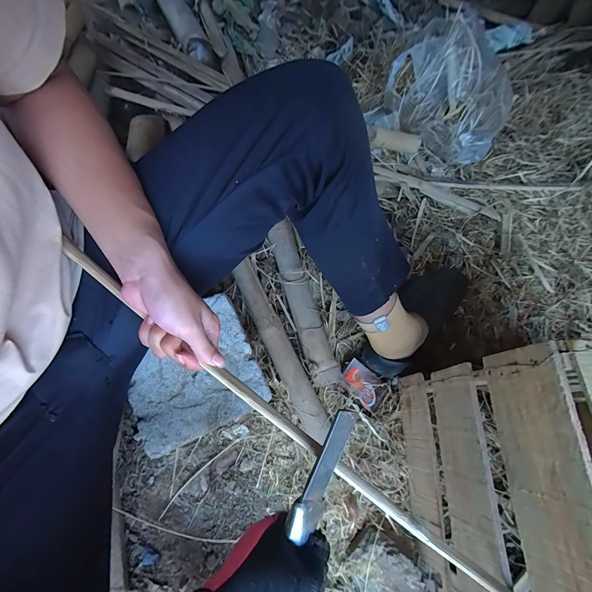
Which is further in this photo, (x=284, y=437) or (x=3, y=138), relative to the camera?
(x=284, y=437)

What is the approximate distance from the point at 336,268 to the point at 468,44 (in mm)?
633

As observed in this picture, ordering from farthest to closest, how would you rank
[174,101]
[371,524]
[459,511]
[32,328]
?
[174,101]
[371,524]
[459,511]
[32,328]

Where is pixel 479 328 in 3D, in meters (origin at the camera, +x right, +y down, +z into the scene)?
(0.399, 0.072, 0.648)

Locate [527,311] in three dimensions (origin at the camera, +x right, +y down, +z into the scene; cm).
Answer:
(52.8, 3.7, 68.3)

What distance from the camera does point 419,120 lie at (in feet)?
2.550

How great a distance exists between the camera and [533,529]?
27.8 cm

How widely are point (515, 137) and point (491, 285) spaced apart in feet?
1.445

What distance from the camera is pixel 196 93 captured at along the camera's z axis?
728 mm

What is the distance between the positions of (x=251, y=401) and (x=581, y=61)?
4.512 feet

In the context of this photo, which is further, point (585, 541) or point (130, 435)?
point (130, 435)

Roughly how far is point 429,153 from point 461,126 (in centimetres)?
10.0

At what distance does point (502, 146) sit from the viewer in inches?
31.60

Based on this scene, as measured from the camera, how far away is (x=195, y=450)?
50.1 centimetres

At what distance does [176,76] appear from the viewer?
73.1cm

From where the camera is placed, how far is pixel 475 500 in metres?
0.350

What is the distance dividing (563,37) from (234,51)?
3.416 ft

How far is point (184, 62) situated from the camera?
2.403 feet

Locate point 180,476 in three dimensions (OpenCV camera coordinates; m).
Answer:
(-0.195, 0.303, 0.484)

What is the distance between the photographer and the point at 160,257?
0.281 m

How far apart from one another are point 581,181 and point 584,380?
0.764 metres

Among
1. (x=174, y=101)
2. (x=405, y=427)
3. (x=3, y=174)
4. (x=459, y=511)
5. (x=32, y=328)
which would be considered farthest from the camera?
(x=174, y=101)

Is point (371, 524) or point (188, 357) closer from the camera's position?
point (188, 357)
